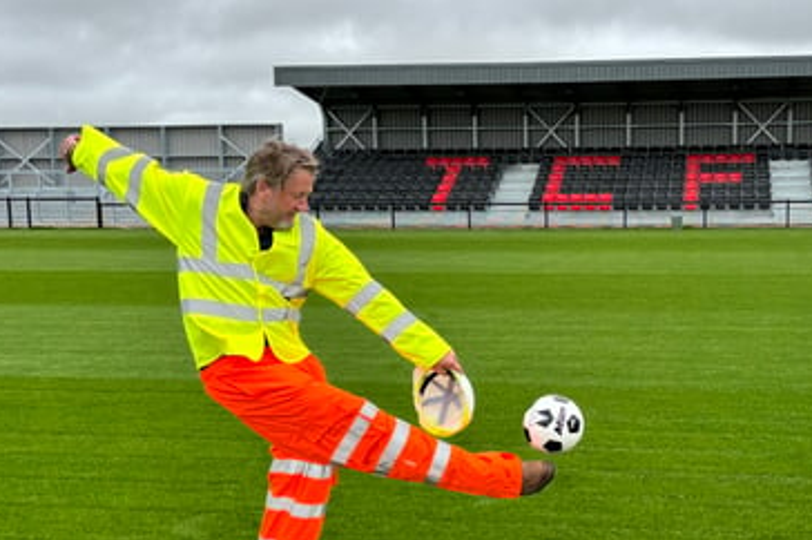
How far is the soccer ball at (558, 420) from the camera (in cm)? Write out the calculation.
Opposite edges: (522, 424), (586, 424)
Actual span ≈ 30.1 cm
Span in pixels = 586 - 522 = 64 px
Focal length ≈ 1040 px
Depth = focal length · actual span / span in pixels = 1040 · 30.1 / 64 = 489.1 cm
